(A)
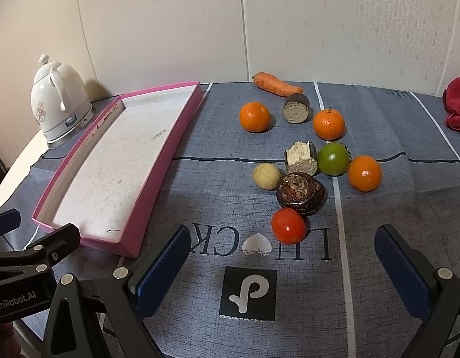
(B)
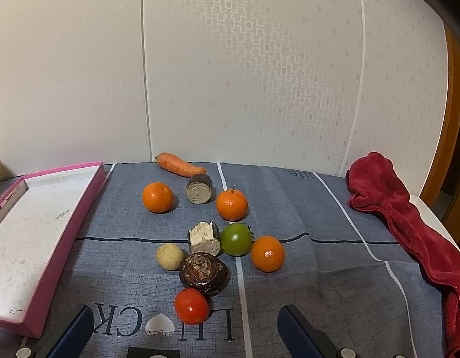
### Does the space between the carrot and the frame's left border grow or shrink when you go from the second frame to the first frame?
grow

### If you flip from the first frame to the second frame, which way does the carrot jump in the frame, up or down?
down

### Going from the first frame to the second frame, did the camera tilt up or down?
up

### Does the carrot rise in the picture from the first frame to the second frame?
no

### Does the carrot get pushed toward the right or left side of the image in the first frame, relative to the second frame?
right

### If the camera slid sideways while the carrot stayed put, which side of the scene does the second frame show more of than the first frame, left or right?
right

